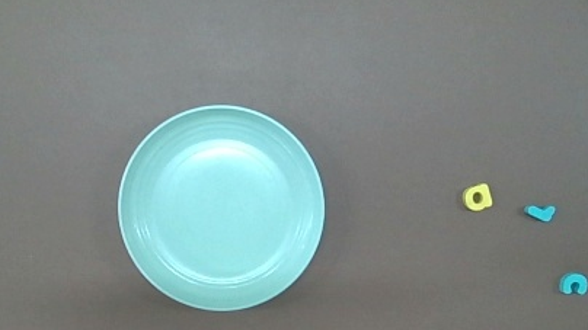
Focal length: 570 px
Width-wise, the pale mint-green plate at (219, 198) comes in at 19.7 centimetres.
